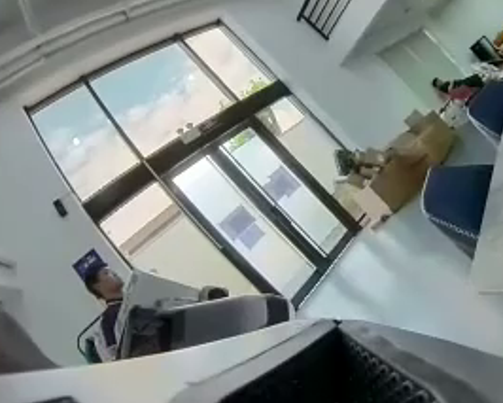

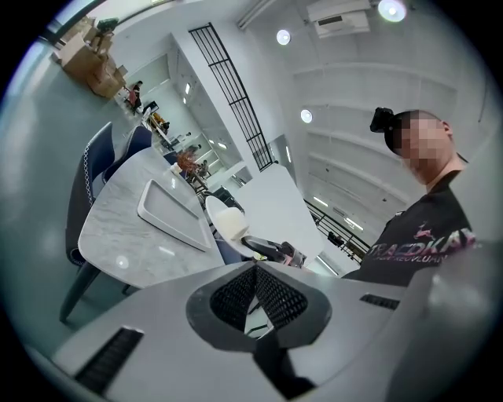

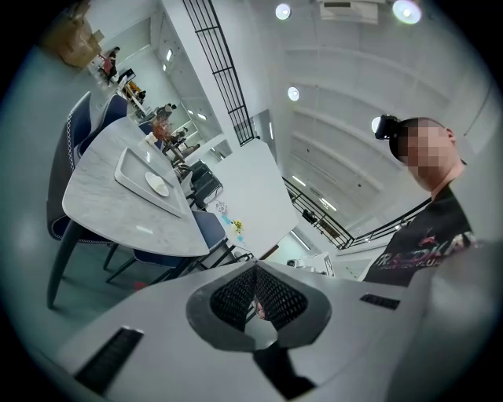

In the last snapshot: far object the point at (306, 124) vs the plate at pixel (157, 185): The point at (306, 124)
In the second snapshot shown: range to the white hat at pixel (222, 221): 21 cm
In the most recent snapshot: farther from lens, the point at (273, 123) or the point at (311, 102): The point at (273, 123)
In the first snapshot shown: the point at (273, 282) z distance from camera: 360 cm
